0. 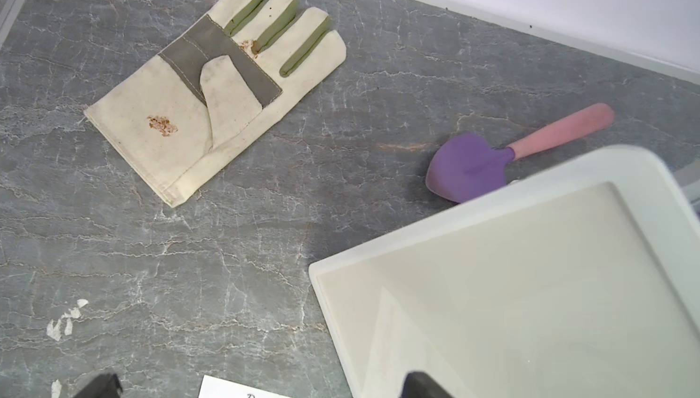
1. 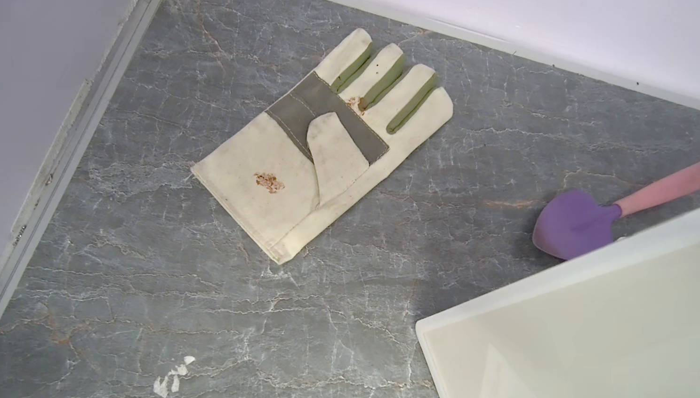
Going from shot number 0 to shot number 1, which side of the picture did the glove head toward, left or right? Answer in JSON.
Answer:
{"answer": "right"}
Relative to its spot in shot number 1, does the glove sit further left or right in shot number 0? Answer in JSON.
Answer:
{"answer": "left"}
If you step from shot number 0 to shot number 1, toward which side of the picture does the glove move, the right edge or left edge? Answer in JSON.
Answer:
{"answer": "right edge"}
